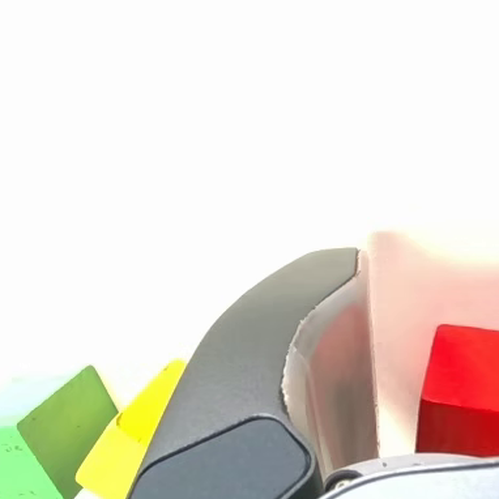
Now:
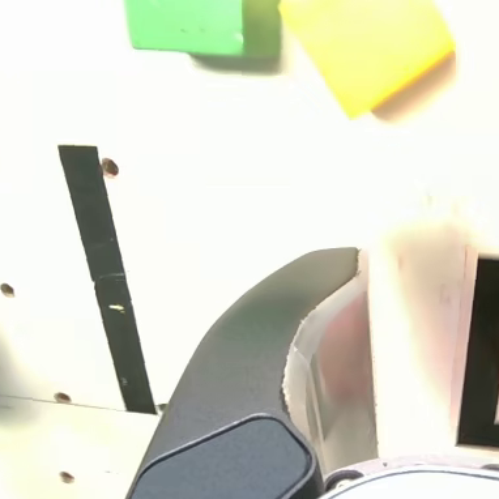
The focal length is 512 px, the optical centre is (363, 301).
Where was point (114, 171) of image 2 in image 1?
out of view
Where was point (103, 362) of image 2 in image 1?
out of view
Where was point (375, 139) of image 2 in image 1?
hidden
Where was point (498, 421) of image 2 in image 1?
out of view
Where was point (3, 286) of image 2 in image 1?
out of view
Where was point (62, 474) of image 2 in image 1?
out of view
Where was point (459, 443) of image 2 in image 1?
out of view
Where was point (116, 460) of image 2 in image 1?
out of view
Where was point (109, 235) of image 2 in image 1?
out of view
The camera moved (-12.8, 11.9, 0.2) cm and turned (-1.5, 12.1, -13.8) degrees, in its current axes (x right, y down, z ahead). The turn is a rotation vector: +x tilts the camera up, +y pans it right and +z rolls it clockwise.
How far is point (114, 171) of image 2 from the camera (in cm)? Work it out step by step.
In image 1: out of view, so can't triangulate
Depth by eye ≈ 23.1 cm
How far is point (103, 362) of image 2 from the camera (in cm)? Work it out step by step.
In image 1: out of view, so can't triangulate
Depth by eye ≈ 28.1 cm
